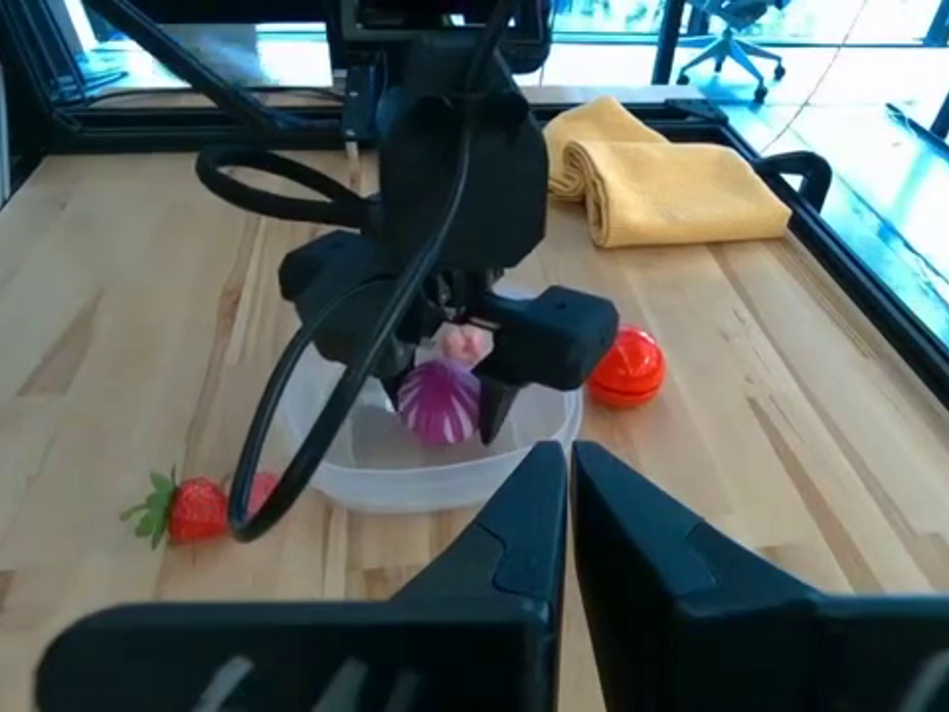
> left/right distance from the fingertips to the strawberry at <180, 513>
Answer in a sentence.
The horizontal offset in the image from the tool tip to the strawberry at <180, 513> is 183 millimetres to the left.
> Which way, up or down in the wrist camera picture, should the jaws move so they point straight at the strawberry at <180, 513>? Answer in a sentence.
Judging by the wrist camera, the tool tip reaches alignment with the strawberry at <180, 513> by moving down.
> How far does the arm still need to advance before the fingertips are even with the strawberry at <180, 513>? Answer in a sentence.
The strawberry at <180, 513> lies ahead of the gripper tips, along the gripper axis, by 187 millimetres.
